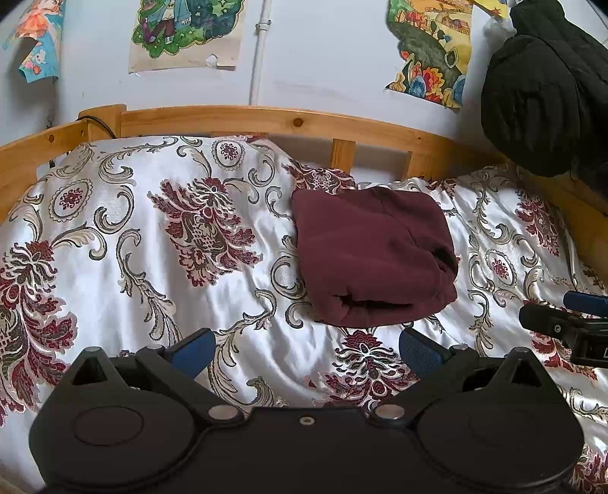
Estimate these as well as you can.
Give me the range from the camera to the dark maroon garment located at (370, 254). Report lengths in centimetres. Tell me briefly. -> Roughly 30.9 cm.
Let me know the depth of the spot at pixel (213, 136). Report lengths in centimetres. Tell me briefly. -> Approximately 50.8 cm.
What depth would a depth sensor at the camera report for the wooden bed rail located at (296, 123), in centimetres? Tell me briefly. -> Around 52.7 cm.
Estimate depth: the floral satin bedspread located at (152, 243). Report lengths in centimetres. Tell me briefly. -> Looks like 27.0 cm.
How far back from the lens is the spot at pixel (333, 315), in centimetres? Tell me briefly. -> Estimated at 29.8 cm.
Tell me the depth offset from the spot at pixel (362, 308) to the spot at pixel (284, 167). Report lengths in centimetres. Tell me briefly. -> Estimated 21.7 cm.
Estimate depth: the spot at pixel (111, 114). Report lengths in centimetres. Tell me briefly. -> Looks like 41.3 cm.
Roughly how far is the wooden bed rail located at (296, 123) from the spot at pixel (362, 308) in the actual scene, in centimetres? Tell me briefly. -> It comes to 40.4 cm.
